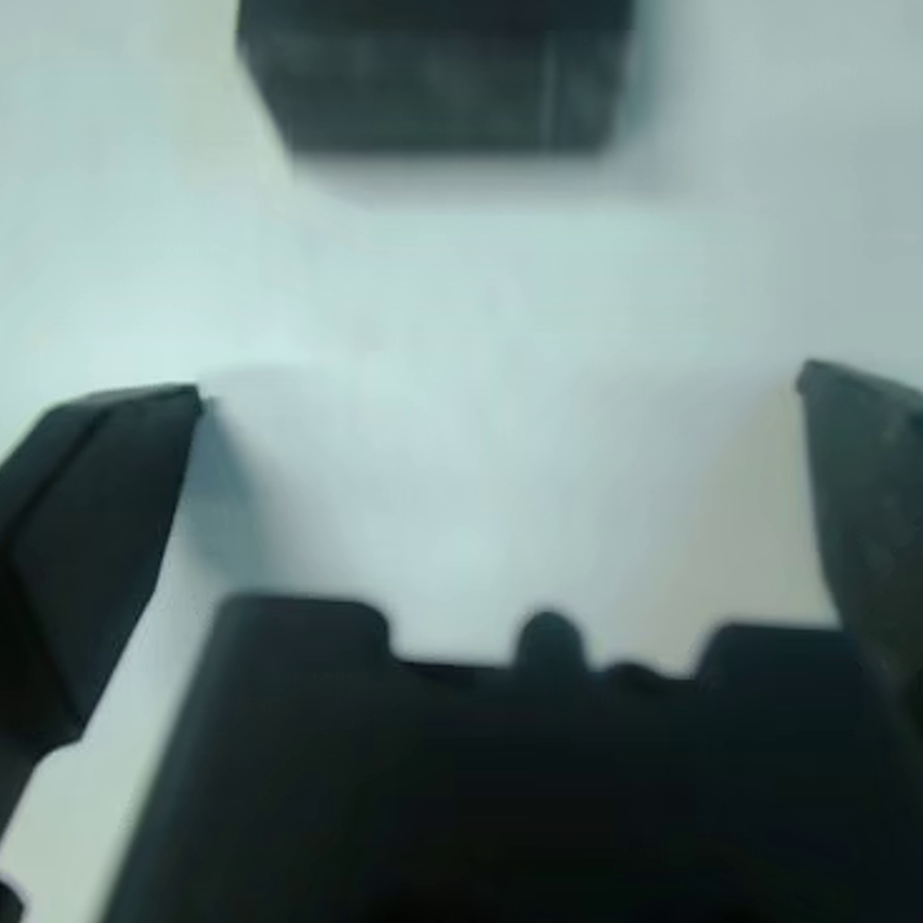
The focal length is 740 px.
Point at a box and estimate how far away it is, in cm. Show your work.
Location: (437, 8)
Edge pixels: (239, 12), (630, 12)
Size in pixels = 630 − 239 = 391 px
Real size ≈ 5.9 cm
Distance from the camera = focal length × real size ÷ size in pixels = 740 × 5.9 ÷ 391 = 11.2 cm
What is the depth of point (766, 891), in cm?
4.2
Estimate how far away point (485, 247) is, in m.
0.13
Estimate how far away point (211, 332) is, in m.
0.13
